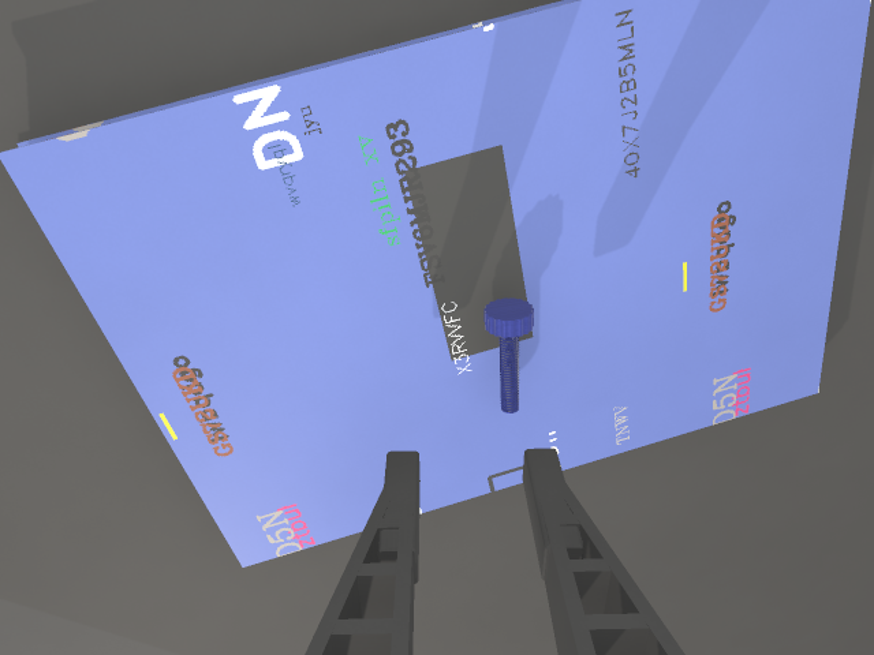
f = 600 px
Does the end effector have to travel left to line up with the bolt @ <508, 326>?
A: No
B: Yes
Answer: A
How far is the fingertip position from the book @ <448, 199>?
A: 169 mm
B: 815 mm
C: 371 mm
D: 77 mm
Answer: D
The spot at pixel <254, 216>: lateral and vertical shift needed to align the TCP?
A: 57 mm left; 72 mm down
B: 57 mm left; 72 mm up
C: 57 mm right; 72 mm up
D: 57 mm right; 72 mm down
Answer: B
